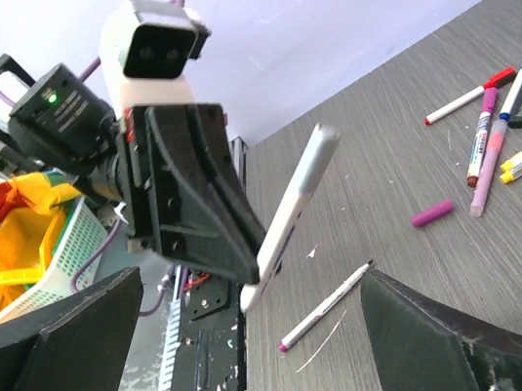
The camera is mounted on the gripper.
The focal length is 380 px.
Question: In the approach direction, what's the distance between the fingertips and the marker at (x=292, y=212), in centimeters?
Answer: 4.3

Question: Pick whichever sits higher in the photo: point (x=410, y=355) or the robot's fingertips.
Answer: The robot's fingertips

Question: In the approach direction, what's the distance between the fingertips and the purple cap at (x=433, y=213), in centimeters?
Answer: 17.5

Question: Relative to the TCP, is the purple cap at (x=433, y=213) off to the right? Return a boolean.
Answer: True

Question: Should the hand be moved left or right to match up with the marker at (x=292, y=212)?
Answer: right

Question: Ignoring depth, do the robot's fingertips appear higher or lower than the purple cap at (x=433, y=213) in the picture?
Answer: Lower

